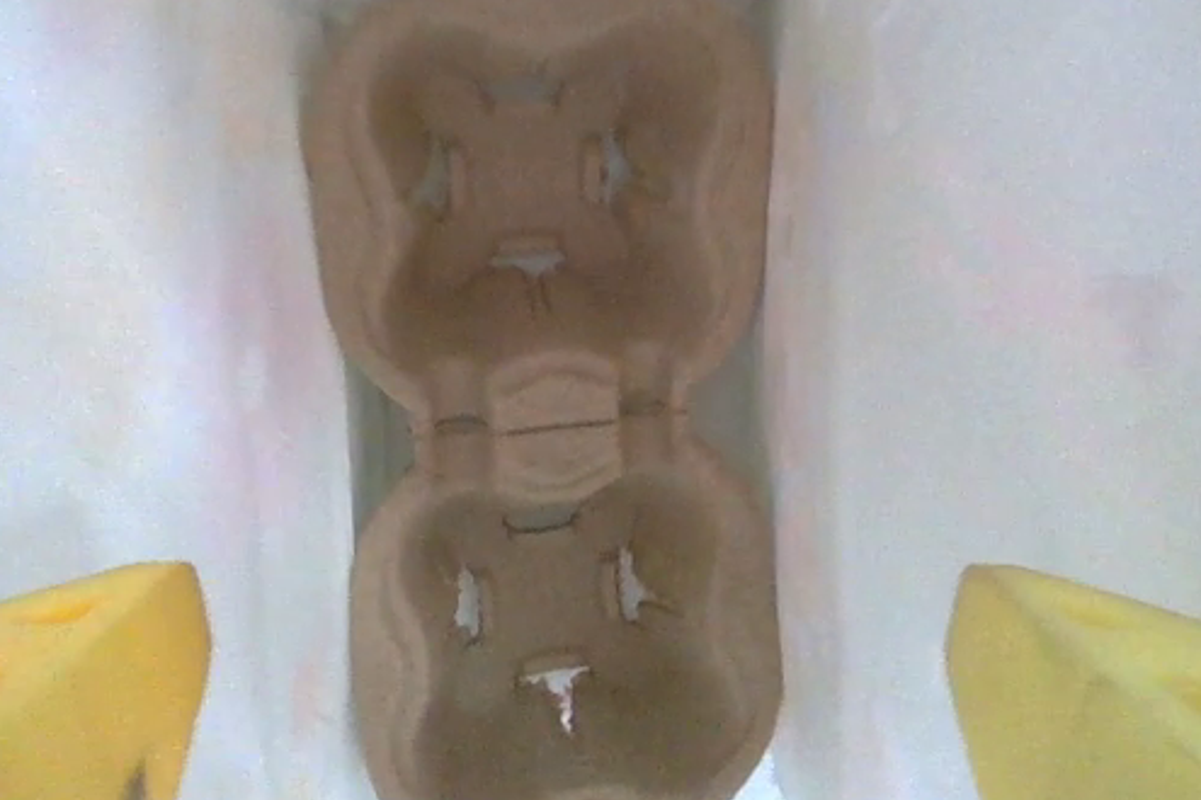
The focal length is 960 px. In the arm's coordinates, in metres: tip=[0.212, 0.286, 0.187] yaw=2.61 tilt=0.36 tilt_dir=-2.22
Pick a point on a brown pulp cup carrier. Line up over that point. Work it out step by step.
Brown pulp cup carrier: pixel (547, 420)
Spot straight below the gripper: (550, 348)
Error right in the picture ≈ 0.000 m
Error up in the picture ≈ -0.017 m
Picture right, in the arm's axes = (cos(yaw), sin(yaw)) = (cos(2.61), sin(2.61)) = (-0.862, 0.507)
Picture up, in the arm's axes = (-sin(yaw), cos(yaw)) = (-0.507, -0.862)
Move = error right × picture right + error up × picture up = 0.000 × (-0.862, 0.507) + (-0.017) × (-0.507, -0.862) = (0.009, 0.015) m
Target = tip + move = (0.212, 0.286) + (0.009, 0.015) = (0.221, 0.301) m
Distance to move = √(0.009² + 0.015²) = 0.017 m
Lined up already (within 0.02 m)? 0.017 < 0.02, so yes
